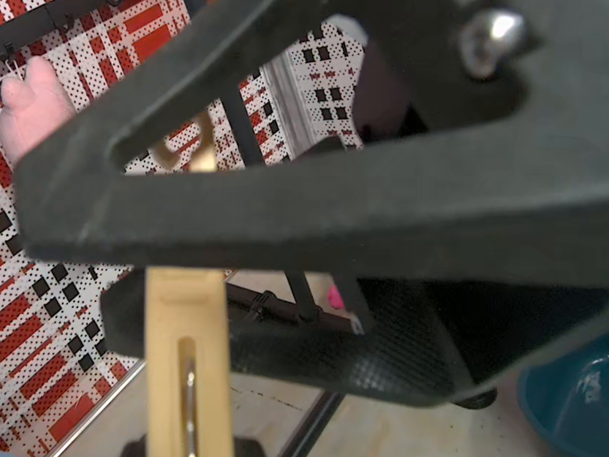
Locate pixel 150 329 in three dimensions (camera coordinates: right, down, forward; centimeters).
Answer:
(-2.6, 1.6, 7.9)

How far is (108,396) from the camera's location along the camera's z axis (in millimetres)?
683

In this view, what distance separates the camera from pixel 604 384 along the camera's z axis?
51.4 centimetres

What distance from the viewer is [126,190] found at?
0.195 feet

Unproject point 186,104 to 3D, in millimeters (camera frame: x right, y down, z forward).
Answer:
(-17, -16, 67)

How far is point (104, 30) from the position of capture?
0.608m

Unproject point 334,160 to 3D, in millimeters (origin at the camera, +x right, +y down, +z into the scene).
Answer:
(3, -7, 58)

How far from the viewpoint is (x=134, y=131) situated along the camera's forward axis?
0.064 m

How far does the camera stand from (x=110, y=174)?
0.198 feet

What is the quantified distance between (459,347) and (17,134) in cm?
48.8

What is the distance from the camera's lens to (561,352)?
105 mm

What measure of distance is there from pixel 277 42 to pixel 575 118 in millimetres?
38

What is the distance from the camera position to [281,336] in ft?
0.374

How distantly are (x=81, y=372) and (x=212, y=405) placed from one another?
69.2 centimetres

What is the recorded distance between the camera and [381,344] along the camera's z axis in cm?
11.8
